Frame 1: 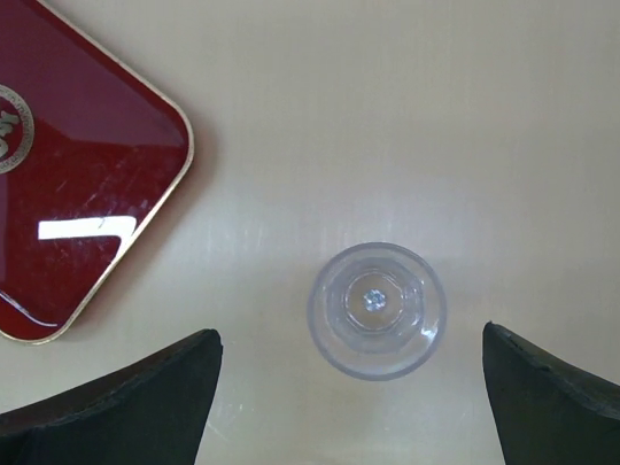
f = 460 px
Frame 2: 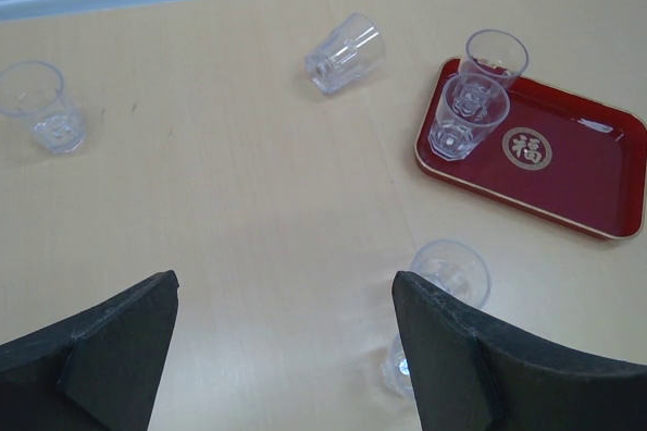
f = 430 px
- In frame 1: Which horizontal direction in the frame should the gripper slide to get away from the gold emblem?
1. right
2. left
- 1.
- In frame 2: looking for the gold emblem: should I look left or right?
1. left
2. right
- 2.
